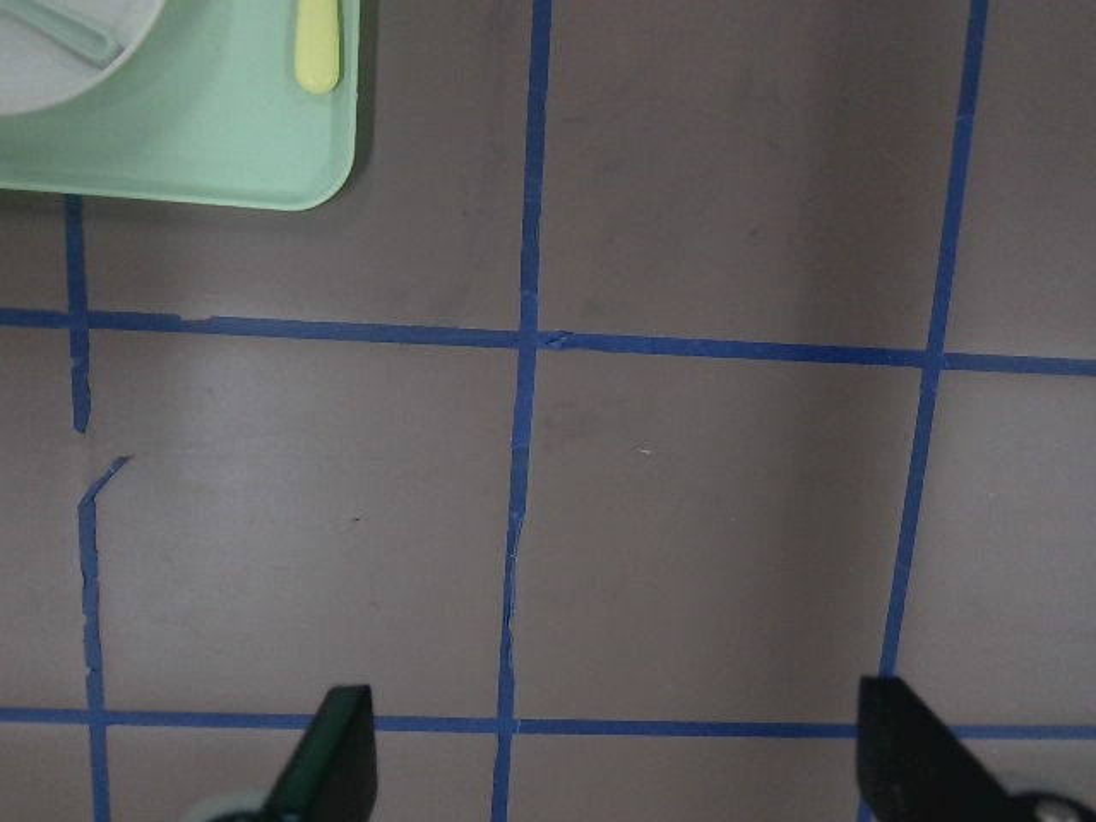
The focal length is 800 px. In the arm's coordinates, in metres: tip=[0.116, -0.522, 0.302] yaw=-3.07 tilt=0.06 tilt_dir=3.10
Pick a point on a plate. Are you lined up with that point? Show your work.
Plate: at (43, 76)
Where the gripper would land: (544, 455)
Gap right in the picture ≈ -0.255 m
Gap up in the picture ≈ 0.208 m
Picture right, in the arm's axes = (cos(yaw), sin(yaw)) = (cos(-3.07), sin(-3.07)) = (-0.997, -0.072)
Picture up, in the arm's axes = (-sin(yaw), cos(yaw)) = (0.072, -0.997)
Move = gap right × picture right + gap up × picture up = -0.255 × (-0.997, -0.072) + 0.208 × (0.072, -0.997) = (0.269, -0.189) m
Goal = tip + move = (0.116, -0.522) + (0.269, -0.189) = (0.385, -0.711) m
Length of the move = √(0.269² + (-0.189)²) = 0.329 m
Lined up (within 0.02 m)? 0.329 ≥ 0.02, so no
